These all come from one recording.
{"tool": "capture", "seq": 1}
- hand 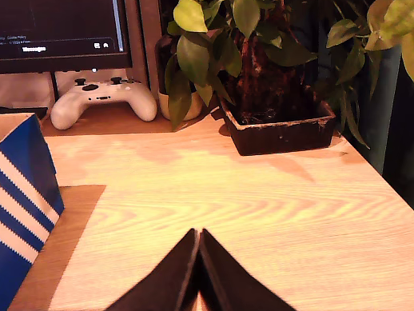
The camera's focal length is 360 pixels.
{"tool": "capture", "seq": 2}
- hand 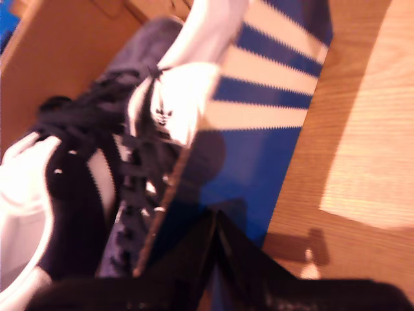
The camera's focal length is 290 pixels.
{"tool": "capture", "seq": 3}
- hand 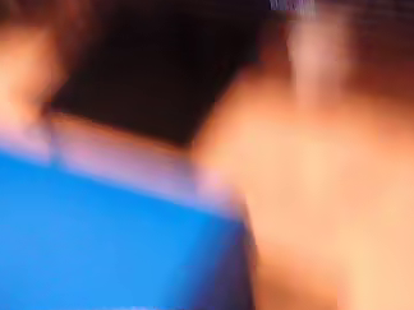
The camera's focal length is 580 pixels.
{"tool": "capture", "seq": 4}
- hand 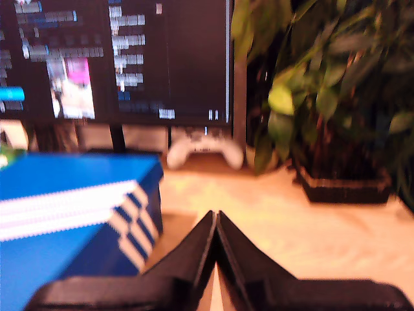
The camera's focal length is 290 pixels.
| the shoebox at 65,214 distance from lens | 26.4 centimeters. |
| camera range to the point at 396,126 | 38.2 centimeters. |
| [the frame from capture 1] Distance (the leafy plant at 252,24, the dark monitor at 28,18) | 25.4 centimeters. |
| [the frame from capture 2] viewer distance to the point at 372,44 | 21.5 centimeters. |
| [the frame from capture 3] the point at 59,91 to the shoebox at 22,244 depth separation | 27.0 centimeters. |
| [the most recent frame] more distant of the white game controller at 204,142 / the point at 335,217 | The white game controller at 204,142. |
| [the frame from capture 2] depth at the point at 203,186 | 12.5 centimeters. |
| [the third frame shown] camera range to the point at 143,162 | 44.6 centimeters. |
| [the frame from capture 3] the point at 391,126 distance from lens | 42.4 centimeters. |
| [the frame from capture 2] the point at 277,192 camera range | 20.5 centimeters. |
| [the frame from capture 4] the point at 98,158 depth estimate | 38.0 centimeters. |
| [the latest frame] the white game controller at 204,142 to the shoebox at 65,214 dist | 36.9 centimeters. |
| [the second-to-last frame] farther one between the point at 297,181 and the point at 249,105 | The point at 249,105. |
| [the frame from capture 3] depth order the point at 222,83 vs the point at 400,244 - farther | The point at 222,83. |
